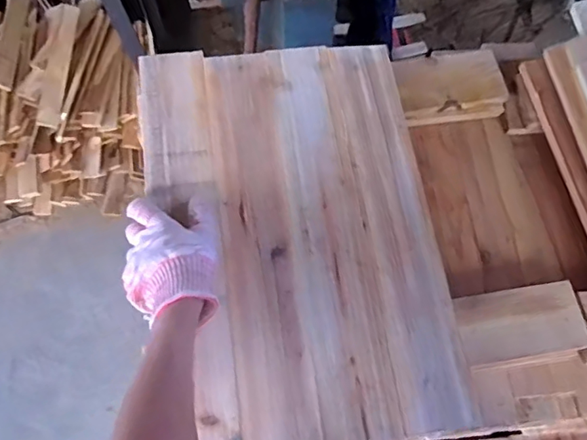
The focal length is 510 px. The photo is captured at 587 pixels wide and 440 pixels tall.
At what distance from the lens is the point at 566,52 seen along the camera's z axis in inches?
26.60

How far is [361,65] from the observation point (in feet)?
2.230

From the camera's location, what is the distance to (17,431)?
74.41 inches

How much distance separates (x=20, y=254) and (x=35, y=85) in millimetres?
664

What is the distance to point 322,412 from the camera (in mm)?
504

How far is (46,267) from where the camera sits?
2.005 meters

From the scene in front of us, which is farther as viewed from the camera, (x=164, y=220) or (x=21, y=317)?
(x=21, y=317)

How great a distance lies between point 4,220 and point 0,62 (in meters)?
0.614

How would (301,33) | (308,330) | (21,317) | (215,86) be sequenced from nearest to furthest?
(308,330), (215,86), (301,33), (21,317)

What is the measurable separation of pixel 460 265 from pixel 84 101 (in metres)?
1.558

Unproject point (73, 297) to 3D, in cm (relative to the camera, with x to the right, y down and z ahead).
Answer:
(-87.8, 31.2, 202.6)

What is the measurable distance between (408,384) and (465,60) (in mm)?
457

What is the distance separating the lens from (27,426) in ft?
6.202

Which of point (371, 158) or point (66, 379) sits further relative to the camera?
point (66, 379)

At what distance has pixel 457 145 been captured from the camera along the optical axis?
0.709 meters

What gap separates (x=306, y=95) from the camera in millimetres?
655

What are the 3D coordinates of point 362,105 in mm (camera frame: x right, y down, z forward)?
(87, -143, 656)

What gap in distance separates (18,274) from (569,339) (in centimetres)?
198.6

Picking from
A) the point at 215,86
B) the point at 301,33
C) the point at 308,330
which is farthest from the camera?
the point at 301,33

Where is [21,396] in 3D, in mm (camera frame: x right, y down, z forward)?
(-1046, 682, 1923)

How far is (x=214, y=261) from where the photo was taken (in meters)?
0.539

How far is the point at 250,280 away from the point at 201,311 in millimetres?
73

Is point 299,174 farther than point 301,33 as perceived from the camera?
No
